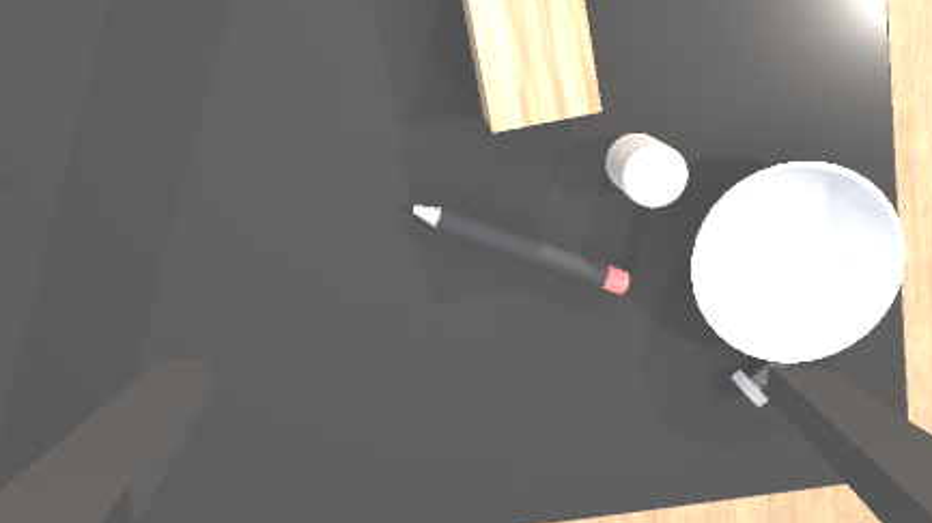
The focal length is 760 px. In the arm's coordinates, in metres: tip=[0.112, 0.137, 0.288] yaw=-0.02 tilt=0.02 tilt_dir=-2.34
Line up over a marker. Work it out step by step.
Marker: at (524, 248)
Spot straight below the gripper: (444, 115)
Error right in the picture: about 0.040 m
Error up in the picture: about -0.064 m
Picture right, in the arm's axes = (cos(yaw), sin(yaw)) = (cos(-0.02), sin(-0.02)) = (1.000, -0.020)
Picture up, in the arm's axes = (-sin(yaw), cos(yaw)) = (0.020, 1.000)
Move = error right * picture right + error up * picture up = 0.040 * (1.000, -0.020) + (-0.064) * (0.020, 1.000) = (0.039, -0.065) m
Target = tip + move = (0.112, 0.137) + (0.039, -0.065) = (0.151, 0.072) m
Length of the move = sqrt(0.039^2 + (-0.065)^2) = 0.076 m
Already lined up (within 0.02 m)? 0.076 >= 0.02, so no
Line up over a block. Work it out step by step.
Block: at (528, 26)
Spot straight below the gripper: (444, 115)
Error right in the picture: about 0.033 m
Error up in the picture: about 0.045 m
Picture right, in the arm's axes = (cos(yaw), sin(yaw)) = (cos(-0.02), sin(-0.02)) = (1.000, -0.020)
Picture up, in the arm's axes = (-sin(yaw), cos(yaw)) = (0.020, 1.000)
Move = error right * picture right + error up * picture up = 0.033 * (1.000, -0.020) + 0.045 * (0.020, 1.000) = (0.034, 0.044) m
Target = tip + move = (0.112, 0.137) + (0.034, 0.044) = (0.146, 0.181) m
Length of the move = sqrt(0.034^2 + 0.044^2) = 0.056 m
Already lined up (within 0.02 m)? 0.056 >= 0.02, so no
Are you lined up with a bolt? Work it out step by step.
Bolt: at (756, 382)
Spot straight below the gripper: (444, 115)
Error right in the picture: about 0.161 m
Error up in the picture: about -0.134 m
Picture right, in the arm's axes = (cos(yaw), sin(yaw)) = (cos(-0.02), sin(-0.02)) = (1.000, -0.020)
Picture up, in the arm's axes = (-sin(yaw), cos(yaw)) = (0.020, 1.000)
Move = error right * picture right + error up * picture up = 0.161 * (1.000, -0.020) + (-0.134) * (0.020, 1.000) = (0.158, -0.137) m
Target = tip + move = (0.112, 0.137) + (0.158, -0.137) = (0.270, 0.000) m
Length of the move = sqrt(0.158^2 + (-0.137)^2) = 0.209 m
Lined up (within 0.02 m)? 0.209 >= 0.02, so no
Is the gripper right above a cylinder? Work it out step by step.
Cylinder: at (646, 168)
Spot straight below the gripper: (444, 115)
Error right in the picture: about 0.091 m
Error up in the picture: about -0.019 m
Picture right, in the arm's axes = (cos(yaw), sin(yaw)) = (cos(-0.02), sin(-0.02)) = (1.000, -0.020)
Picture up, in the arm's axes = (-sin(yaw), cos(yaw)) = (0.020, 1.000)
Move = error right * picture right + error up * picture up = 0.091 * (1.000, -0.020) + (-0.019) * (0.020, 1.000) = (0.091, -0.021) m
Target = tip + move = (0.112, 0.137) + (0.091, -0.021) = (0.203, 0.116) m
Length of the move = sqrt(0.091^2 + (-0.021)^2) = 0.093 m
Lined up (within 0.02 m)? 0.093 >= 0.02, so no
